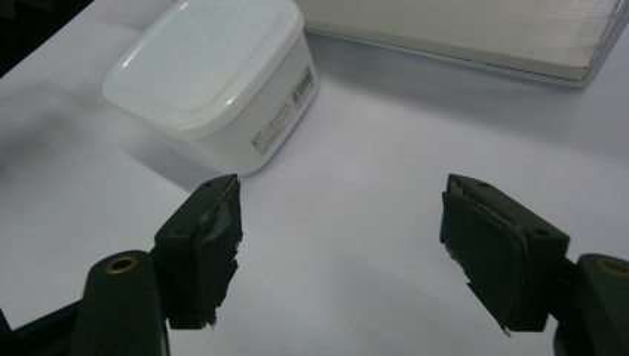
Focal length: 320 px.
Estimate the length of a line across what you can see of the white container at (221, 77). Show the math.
Real span ~ 12.8 cm
Edge pixels: (157, 19), (296, 120)
Span in the image = sqrt((296 - 157)**2 + (120 - 19)**2) = 172 px
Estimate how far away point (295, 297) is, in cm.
17.5
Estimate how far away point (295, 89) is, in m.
0.216
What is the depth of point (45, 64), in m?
0.395
